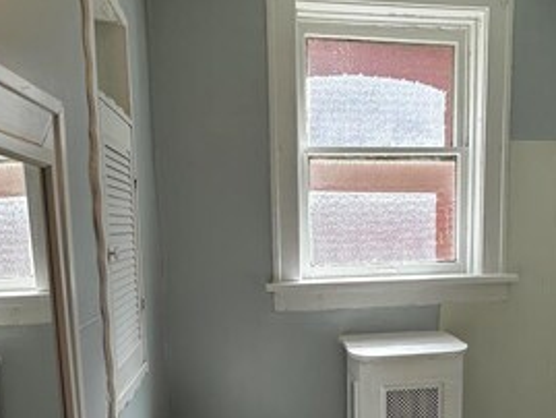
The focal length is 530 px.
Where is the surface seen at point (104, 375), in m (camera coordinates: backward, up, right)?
(-1.25, -0.40, -0.40)

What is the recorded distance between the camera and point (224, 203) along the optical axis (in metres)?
2.13

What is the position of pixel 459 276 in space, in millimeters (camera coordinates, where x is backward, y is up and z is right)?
(-2142, -290, 779)

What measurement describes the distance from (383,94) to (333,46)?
0.28 m

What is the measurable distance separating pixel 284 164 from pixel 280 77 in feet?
1.08

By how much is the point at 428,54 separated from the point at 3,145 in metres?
1.88

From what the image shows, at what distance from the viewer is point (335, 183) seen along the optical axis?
2234 millimetres

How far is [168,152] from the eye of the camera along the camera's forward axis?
2128 millimetres

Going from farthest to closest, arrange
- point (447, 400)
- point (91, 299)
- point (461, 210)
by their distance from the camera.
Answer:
point (461, 210), point (447, 400), point (91, 299)

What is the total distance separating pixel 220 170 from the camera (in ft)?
6.99

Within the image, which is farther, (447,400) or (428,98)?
(428,98)

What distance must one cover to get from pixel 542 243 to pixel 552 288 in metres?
0.21

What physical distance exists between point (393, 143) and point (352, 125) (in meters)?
0.19

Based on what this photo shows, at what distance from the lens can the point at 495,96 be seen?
217cm

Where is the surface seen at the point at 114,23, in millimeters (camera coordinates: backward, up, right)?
(-1691, 507, -448)

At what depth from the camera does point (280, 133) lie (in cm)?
213

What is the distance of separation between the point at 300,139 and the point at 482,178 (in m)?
0.77

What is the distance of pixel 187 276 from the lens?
6.91ft

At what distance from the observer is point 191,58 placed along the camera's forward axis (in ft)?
7.05

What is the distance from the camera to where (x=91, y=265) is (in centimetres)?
124

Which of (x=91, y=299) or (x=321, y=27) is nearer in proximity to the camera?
(x=91, y=299)

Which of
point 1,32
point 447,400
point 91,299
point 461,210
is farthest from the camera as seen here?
point 461,210

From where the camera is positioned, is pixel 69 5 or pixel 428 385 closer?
pixel 69 5
